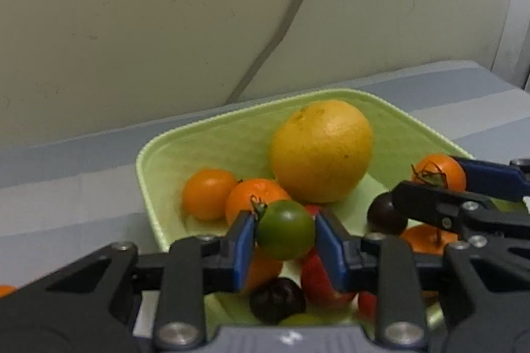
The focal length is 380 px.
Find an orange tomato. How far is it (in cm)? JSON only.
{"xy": [205, 191], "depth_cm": 21.6}
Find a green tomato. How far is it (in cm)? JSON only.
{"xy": [285, 232], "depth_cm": 14.8}
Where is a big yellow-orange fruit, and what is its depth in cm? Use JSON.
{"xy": [322, 147], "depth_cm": 21.2}
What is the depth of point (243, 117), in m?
0.246
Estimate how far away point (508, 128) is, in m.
0.342
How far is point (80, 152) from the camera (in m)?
0.297
